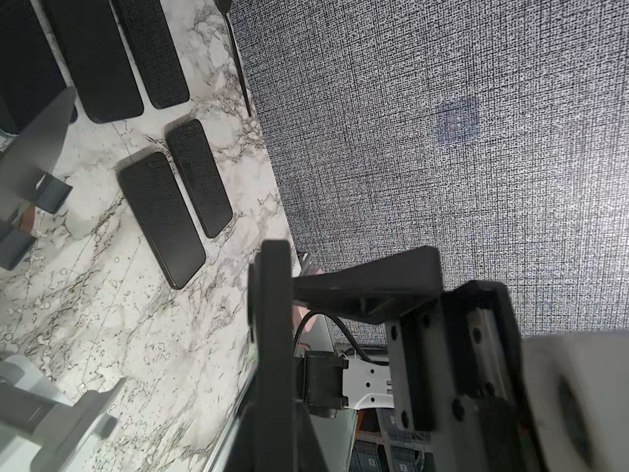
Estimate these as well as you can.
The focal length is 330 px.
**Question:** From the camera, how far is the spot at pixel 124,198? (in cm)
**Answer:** 32.2 centimetres or so.

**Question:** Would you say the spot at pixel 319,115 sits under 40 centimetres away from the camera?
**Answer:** no

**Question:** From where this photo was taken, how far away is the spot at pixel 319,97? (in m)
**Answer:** Depth: 0.649 metres.

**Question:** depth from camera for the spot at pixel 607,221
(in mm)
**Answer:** I'd estimate 631 millimetres.

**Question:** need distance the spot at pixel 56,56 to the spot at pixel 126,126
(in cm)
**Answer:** Around 8.3 centimetres.

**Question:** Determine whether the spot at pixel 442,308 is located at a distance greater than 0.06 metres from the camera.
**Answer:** yes

